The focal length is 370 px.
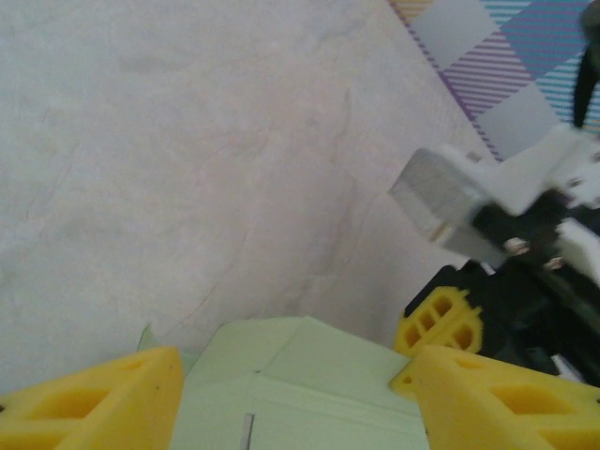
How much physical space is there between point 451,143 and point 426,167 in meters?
0.33

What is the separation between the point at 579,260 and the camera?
0.468ft

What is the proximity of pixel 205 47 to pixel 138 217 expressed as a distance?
5.23 inches

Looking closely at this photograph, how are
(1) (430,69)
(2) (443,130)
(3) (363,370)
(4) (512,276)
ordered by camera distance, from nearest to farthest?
(4) (512,276), (3) (363,370), (2) (443,130), (1) (430,69)

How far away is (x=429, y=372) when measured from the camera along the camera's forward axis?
8.4 cm

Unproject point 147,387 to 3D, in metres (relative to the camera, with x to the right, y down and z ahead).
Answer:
(-0.030, 0.033, 0.074)

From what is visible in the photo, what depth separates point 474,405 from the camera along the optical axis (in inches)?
2.52

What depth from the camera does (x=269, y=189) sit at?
22.1 cm

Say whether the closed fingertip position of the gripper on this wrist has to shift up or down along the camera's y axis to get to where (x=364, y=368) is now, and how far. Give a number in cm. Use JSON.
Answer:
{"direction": "down", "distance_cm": 3.4}

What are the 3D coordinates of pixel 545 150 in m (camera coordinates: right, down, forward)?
(0.079, -0.024, 0.115)

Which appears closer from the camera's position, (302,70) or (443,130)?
(302,70)

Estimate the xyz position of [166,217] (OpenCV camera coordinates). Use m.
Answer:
(-0.060, -0.004, 0.173)

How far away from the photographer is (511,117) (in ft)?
1.73

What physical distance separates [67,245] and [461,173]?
5.92 inches

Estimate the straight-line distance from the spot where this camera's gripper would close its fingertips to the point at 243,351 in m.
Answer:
0.07

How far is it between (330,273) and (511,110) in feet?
1.51

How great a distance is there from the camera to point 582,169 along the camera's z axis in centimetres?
11.2

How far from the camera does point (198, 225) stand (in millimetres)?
182

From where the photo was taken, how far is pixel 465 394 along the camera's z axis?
6.7 cm

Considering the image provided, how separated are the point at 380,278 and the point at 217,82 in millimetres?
167

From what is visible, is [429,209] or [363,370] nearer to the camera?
[429,209]

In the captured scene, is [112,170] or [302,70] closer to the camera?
[112,170]

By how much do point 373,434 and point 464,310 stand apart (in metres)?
0.09

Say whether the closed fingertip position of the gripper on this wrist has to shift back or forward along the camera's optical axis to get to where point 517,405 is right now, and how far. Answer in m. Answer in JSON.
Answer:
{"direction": "back", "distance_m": 0.021}

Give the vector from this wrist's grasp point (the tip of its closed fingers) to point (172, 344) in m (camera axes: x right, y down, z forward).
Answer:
(-0.051, 0.014, 0.060)

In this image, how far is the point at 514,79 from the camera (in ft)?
1.66

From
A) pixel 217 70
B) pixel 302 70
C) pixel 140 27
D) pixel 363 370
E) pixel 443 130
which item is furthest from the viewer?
pixel 443 130
